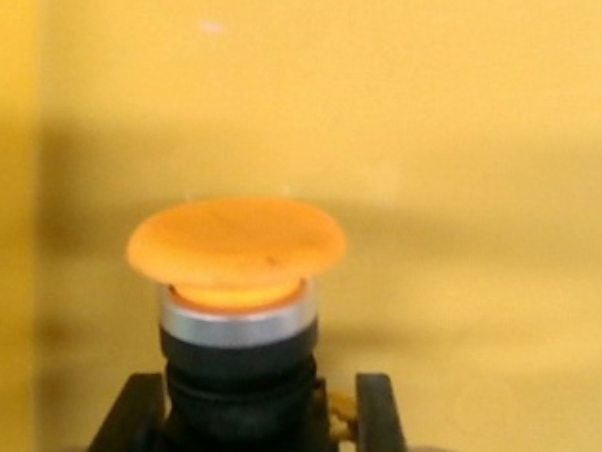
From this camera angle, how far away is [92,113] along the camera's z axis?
157mm

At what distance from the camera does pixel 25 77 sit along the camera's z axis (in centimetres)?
14.5

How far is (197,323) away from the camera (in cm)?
12.5

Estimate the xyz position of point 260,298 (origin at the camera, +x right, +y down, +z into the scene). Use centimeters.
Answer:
(-0.7, 1.2, 12.8)

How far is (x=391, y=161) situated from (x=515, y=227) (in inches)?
1.37

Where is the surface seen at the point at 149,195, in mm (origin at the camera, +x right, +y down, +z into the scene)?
(-34, -7, 164)

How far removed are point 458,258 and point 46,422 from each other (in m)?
0.105

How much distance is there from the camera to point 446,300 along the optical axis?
18.0cm

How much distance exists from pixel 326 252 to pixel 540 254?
7.1 cm

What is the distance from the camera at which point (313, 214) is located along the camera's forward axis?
14.3 cm

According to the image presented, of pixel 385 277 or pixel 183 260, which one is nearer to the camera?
pixel 183 260

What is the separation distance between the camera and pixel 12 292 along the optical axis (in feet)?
0.512

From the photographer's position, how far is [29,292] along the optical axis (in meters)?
0.164

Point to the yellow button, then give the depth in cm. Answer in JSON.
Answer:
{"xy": [233, 279], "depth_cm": 12.3}

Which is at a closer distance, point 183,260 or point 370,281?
point 183,260

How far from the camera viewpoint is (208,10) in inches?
6.03

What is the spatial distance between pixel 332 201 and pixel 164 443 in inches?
2.53

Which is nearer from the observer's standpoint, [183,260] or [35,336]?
[183,260]
